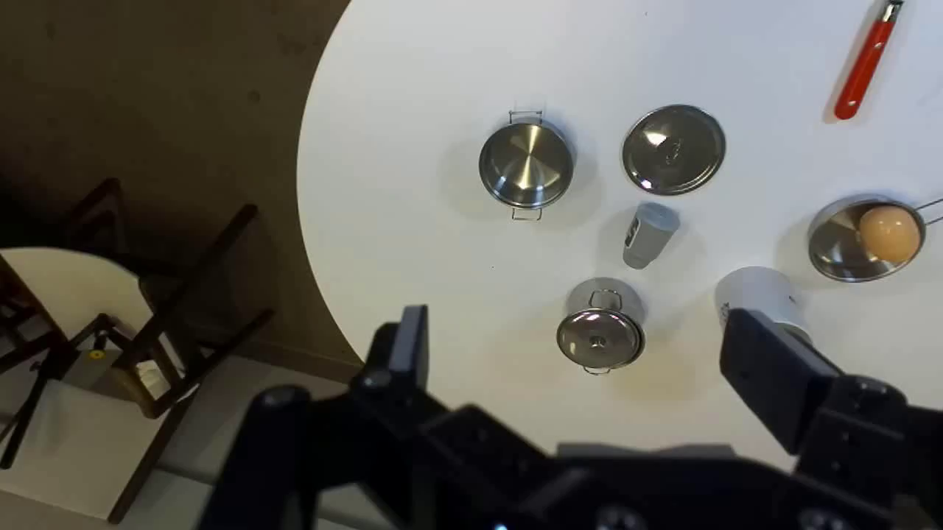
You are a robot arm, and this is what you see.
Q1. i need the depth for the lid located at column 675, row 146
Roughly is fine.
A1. 56 centimeters

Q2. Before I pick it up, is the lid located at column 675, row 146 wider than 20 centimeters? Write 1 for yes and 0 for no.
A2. 0

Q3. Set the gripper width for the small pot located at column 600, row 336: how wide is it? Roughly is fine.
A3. 10 centimeters

